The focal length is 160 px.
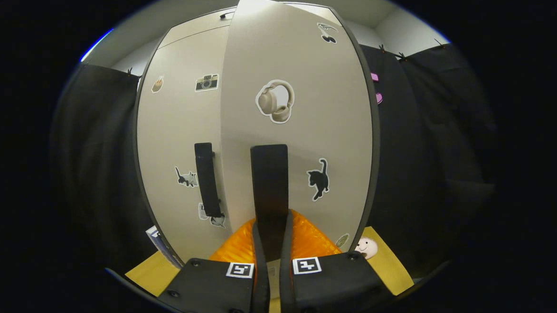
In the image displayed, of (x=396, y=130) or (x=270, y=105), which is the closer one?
(x=270, y=105)

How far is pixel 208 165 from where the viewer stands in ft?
0.339

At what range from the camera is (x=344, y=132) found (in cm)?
11.4

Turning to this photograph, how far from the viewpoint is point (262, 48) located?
8.7 cm

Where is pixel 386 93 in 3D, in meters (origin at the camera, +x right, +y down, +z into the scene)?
(0.284, -0.184, 0.288)

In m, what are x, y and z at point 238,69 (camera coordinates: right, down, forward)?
(-0.027, -0.070, 0.088)

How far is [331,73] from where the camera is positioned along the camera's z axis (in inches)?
3.95

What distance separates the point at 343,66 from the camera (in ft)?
0.328

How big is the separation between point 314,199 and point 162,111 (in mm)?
161

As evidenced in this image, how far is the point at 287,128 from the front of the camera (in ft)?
0.339

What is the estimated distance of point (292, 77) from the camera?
0.317 ft

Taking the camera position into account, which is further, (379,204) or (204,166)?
(379,204)

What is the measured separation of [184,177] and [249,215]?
0.069 meters

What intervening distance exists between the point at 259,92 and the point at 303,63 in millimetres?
45

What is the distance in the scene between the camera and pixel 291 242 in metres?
0.075

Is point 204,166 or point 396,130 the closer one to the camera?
point 204,166

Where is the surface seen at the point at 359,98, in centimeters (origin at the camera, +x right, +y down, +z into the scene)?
(7.1, -5.7, 11.0)

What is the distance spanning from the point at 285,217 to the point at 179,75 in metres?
0.160

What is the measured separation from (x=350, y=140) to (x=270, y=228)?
10.0 centimetres

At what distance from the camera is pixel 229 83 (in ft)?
0.290

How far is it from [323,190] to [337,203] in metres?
0.027
